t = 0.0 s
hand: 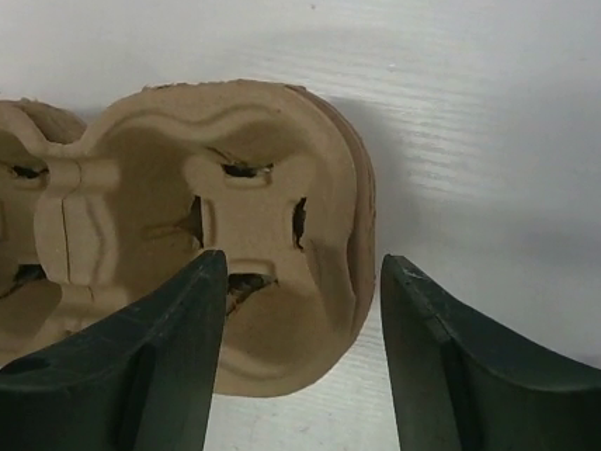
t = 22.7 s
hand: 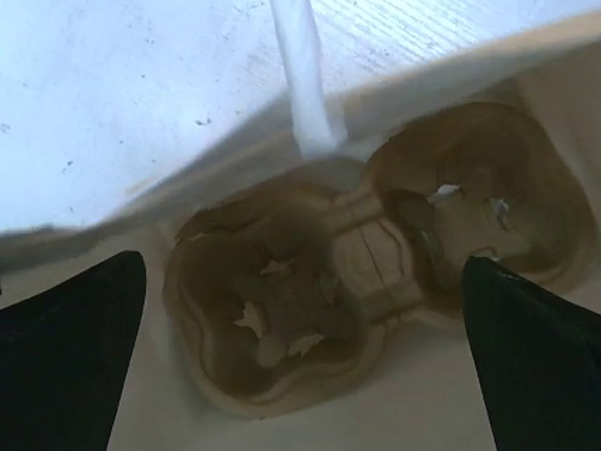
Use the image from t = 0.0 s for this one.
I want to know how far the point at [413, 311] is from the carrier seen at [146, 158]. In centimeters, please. Approximately 13.7 cm
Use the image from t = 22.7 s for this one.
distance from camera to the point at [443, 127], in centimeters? Approximately 30.0 cm
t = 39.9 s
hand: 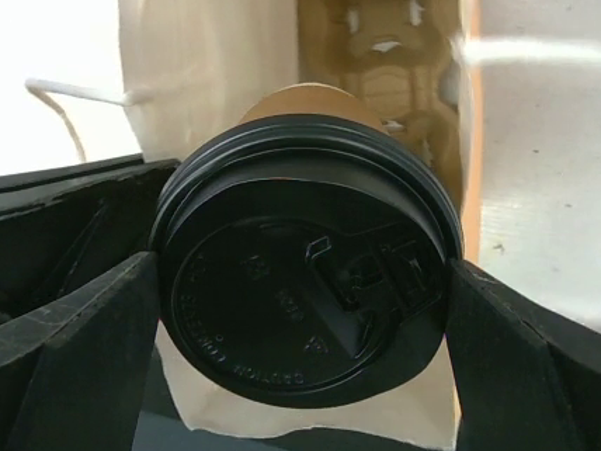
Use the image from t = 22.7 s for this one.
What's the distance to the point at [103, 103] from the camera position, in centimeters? Approximately 35.7 cm
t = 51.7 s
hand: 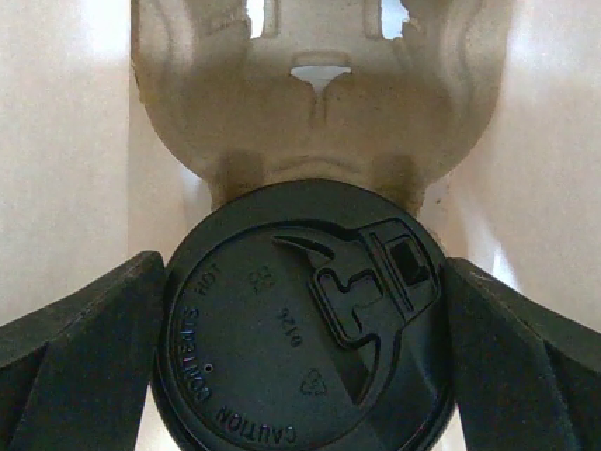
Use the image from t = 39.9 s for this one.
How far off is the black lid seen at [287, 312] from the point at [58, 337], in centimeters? Approximately 6.2 cm
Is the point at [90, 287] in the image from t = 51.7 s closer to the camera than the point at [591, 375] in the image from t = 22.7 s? No
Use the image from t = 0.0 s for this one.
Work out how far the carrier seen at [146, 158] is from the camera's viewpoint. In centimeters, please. Approximately 20.8 cm
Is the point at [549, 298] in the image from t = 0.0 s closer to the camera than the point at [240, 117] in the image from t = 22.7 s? Yes
